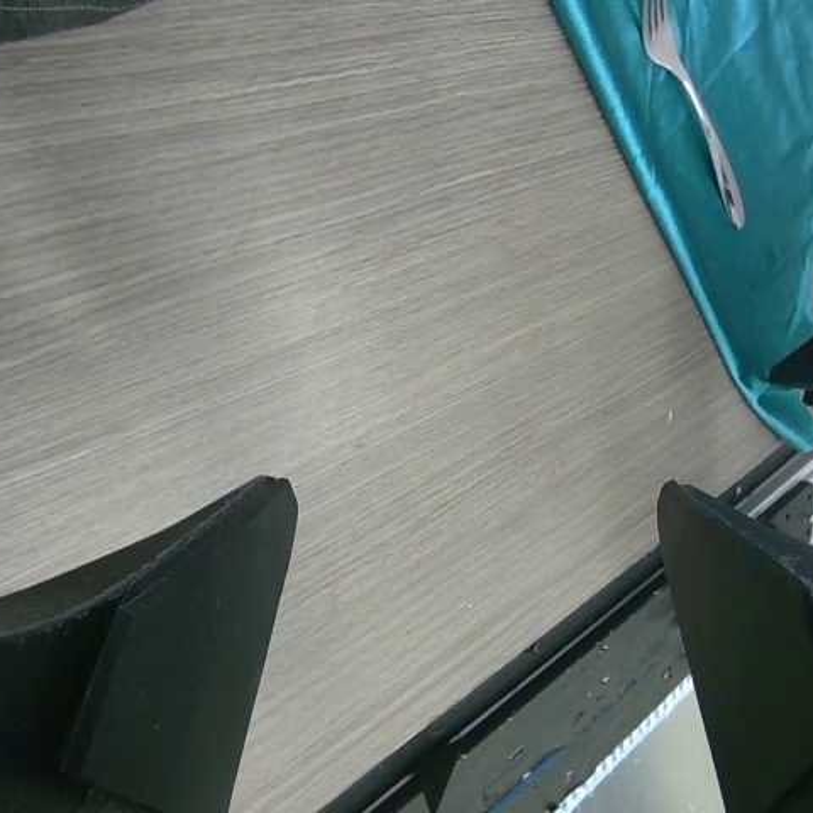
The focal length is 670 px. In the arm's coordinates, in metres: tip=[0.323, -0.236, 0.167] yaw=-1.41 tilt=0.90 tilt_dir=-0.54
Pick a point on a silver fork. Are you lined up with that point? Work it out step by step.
Silver fork: at (659, 34)
Spot straight below the gripper: (234, 387)
Error right in the picture ~ 0.243 m
Error up in the picture ~ 0.171 m
Picture right, in the arm's axes = (cos(yaw), sin(yaw)) = (cos(-1.41), sin(-1.41)) = (0.160, -0.987)
Picture up, in the arm's axes = (-sin(yaw), cos(yaw)) = (0.987, 0.160)
Move = error right * picture right + error up * picture up = 0.243 * (0.160, -0.987) + 0.171 * (0.987, 0.160) = (0.208, -0.212) m
Target = tip + move = (0.323, -0.236) + (0.208, -0.212) = (0.531, -0.448) m
Distance to move = sqrt(0.208**2 + (-0.212)**2) = 0.297 m
Lined up (within 0.02 m)? 0.297 >= 0.02, so no
